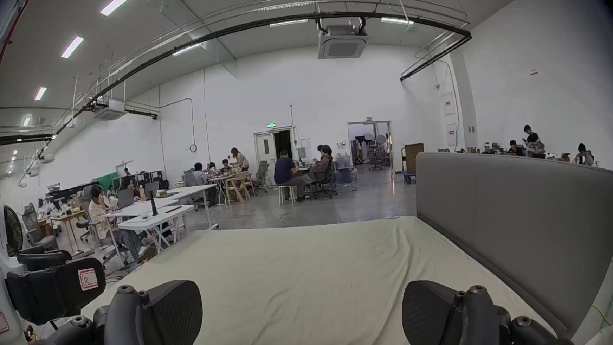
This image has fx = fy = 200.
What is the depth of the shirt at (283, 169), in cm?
417.8
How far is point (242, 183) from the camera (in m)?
5.341
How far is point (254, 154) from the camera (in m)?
7.297
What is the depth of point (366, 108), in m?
6.762
